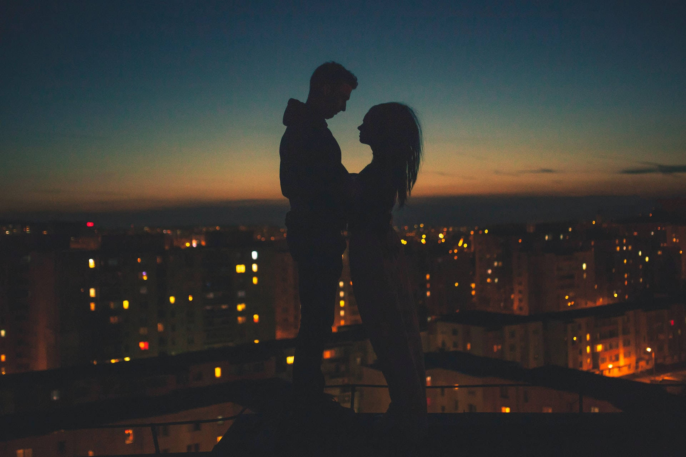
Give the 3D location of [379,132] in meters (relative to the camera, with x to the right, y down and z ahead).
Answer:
(0.18, -0.47, 2.73)

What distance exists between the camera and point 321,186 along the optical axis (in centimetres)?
269

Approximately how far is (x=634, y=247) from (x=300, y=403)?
44.5m

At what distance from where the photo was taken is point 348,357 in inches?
721

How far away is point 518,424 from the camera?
313cm

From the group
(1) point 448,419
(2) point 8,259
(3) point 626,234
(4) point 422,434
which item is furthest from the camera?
(3) point 626,234

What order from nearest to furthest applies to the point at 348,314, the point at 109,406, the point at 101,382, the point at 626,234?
the point at 109,406 < the point at 101,382 < the point at 348,314 < the point at 626,234

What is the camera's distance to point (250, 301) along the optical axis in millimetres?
27297

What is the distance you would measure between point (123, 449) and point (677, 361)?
27.8 metres

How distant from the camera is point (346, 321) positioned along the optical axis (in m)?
33.9

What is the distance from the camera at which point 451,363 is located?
44.8 feet

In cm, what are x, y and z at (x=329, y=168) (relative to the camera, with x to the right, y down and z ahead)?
(-6, -29, 268)

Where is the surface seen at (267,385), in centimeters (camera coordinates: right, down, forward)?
(-107, 221, 787)

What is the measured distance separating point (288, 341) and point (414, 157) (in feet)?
54.3

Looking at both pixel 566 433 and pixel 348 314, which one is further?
pixel 348 314

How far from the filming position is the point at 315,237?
2770mm

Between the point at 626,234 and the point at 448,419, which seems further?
the point at 626,234

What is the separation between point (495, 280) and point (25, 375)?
3207 cm

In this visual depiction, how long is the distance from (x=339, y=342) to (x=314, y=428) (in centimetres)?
1600

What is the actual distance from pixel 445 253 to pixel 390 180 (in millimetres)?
38445

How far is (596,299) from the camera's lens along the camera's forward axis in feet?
128

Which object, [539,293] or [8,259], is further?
[539,293]

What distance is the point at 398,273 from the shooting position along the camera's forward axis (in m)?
2.79
